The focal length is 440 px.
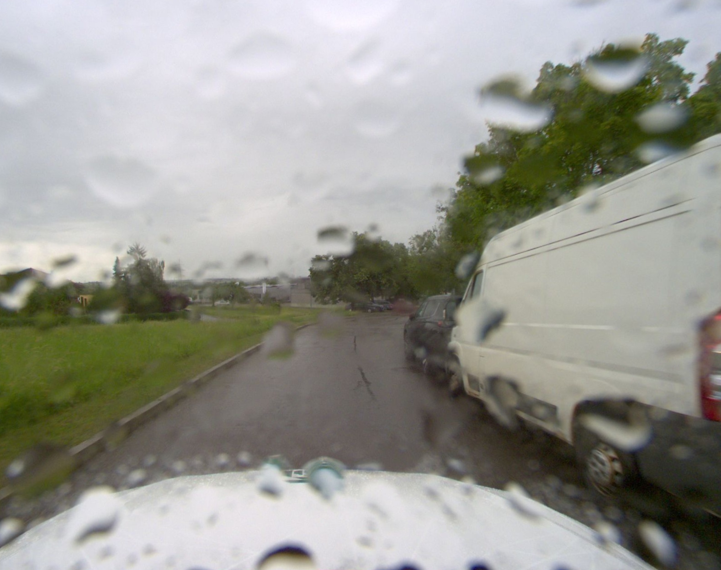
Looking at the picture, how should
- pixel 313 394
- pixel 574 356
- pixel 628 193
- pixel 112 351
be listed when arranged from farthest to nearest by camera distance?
1. pixel 112 351
2. pixel 313 394
3. pixel 574 356
4. pixel 628 193

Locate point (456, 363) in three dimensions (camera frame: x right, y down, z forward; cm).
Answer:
(138, 117, 693)

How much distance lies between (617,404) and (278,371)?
297 inches

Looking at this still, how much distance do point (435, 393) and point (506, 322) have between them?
121 inches

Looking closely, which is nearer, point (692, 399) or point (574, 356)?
point (692, 399)

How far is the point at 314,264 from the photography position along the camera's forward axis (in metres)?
50.2

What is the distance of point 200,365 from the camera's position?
957 centimetres

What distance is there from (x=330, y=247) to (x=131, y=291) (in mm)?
45969

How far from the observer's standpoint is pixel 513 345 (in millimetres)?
4949

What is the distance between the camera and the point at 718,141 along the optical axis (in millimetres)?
2872

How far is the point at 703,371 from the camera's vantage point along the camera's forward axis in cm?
275

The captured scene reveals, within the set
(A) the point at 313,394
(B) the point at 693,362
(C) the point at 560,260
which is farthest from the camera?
(A) the point at 313,394

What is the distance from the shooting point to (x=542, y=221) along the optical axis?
4735 millimetres

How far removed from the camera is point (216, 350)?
41.3 ft

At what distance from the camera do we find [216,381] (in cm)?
853

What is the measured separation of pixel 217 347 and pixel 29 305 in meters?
74.7

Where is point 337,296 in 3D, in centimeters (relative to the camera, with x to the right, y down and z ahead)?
(-316, 151, 5481)

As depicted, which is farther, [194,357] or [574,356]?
[194,357]

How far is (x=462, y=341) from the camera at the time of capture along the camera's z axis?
256 inches

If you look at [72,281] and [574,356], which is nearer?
[574,356]

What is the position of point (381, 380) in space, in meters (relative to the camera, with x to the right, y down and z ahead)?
(0.36, 1.89, 8.96)

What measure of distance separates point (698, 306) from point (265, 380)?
24.3ft

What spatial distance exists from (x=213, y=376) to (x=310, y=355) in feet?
13.4
